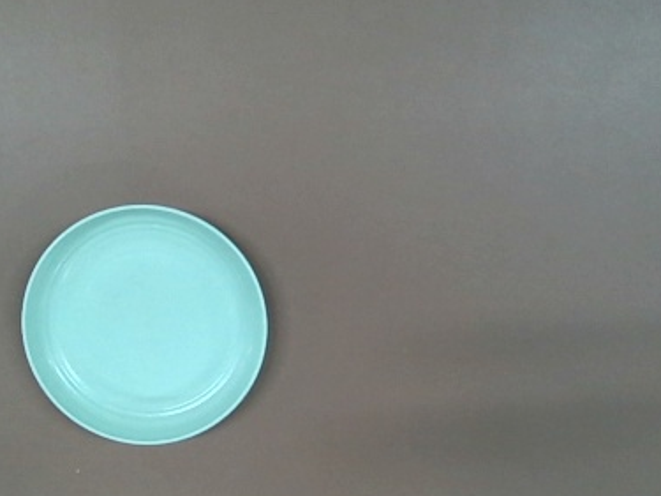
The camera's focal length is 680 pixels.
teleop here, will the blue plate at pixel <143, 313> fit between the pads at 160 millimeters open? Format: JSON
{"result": false}

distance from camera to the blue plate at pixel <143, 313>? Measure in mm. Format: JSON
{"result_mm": 573}

